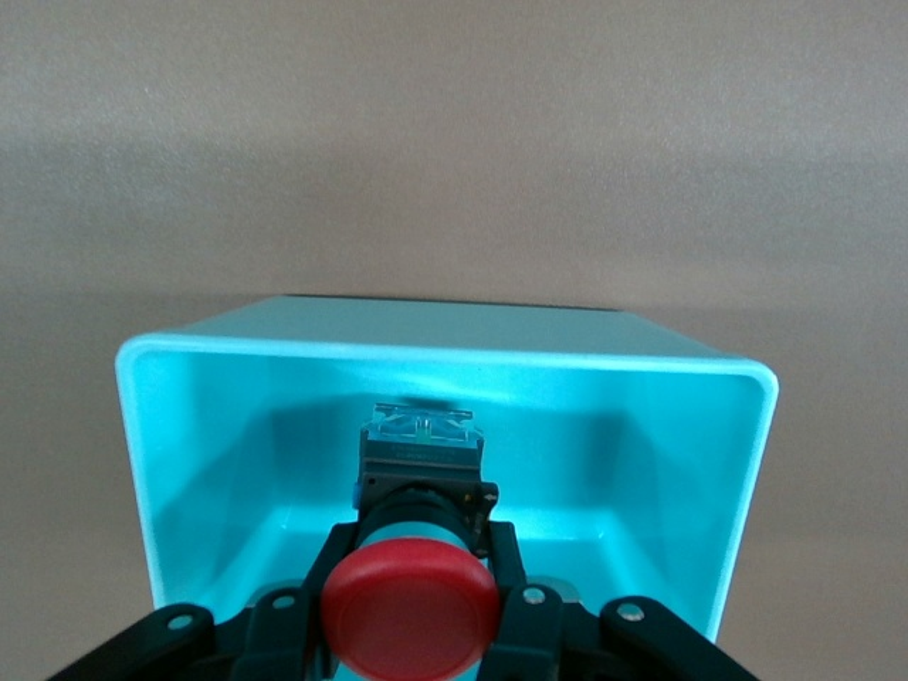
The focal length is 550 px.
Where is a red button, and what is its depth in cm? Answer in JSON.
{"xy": [412, 606], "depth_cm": 11.0}
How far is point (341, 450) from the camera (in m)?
0.200
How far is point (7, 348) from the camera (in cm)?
18.7
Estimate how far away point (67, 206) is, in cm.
17.3
